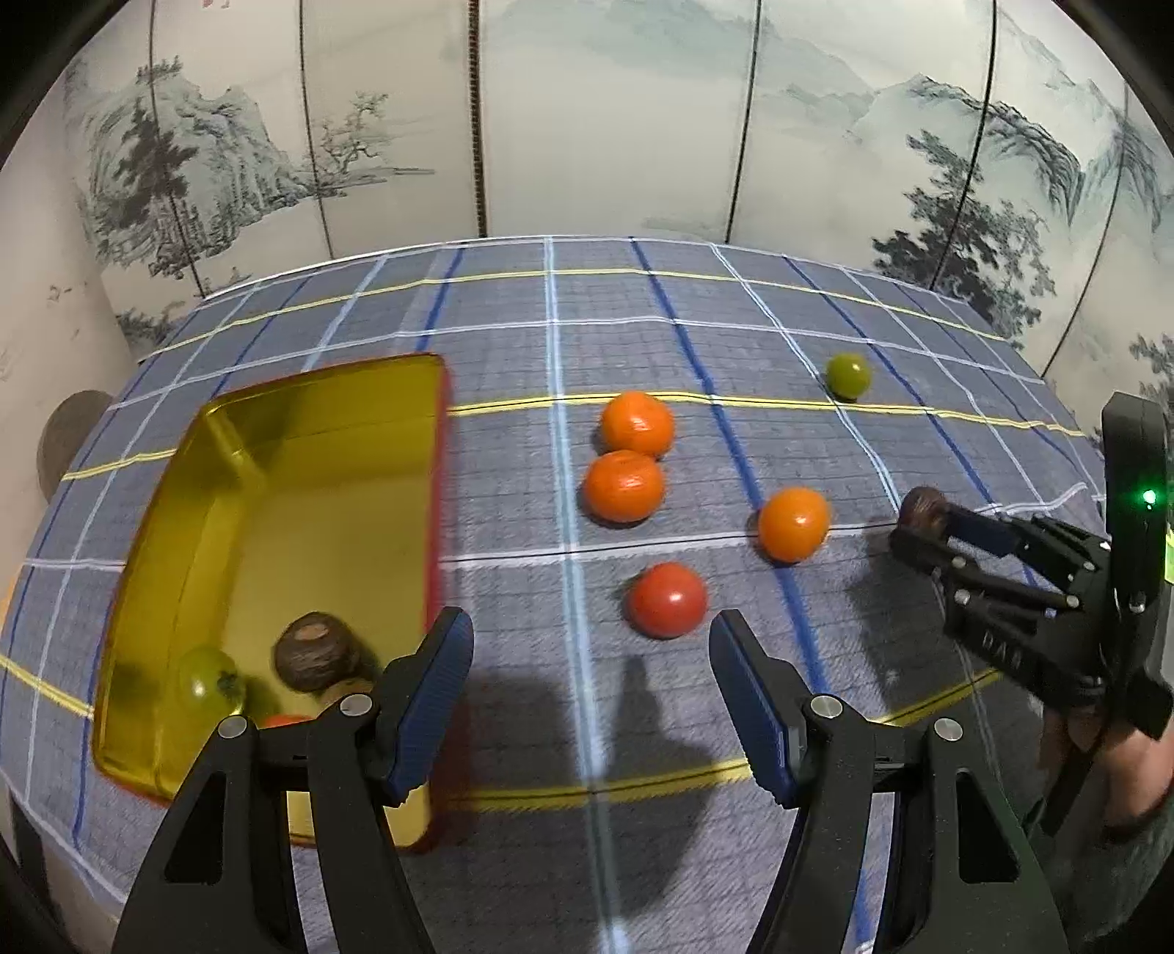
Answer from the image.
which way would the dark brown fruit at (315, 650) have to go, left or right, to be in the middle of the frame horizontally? right
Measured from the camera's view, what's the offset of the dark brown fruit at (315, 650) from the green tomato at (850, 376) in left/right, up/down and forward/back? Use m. left: 0.300 m, then down: 0.149 m, then back: 0.140 m
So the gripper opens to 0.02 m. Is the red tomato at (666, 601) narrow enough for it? no
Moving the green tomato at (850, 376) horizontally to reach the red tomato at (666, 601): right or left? left
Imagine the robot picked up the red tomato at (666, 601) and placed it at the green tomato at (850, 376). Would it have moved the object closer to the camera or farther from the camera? farther
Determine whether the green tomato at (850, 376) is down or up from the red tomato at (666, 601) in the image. up
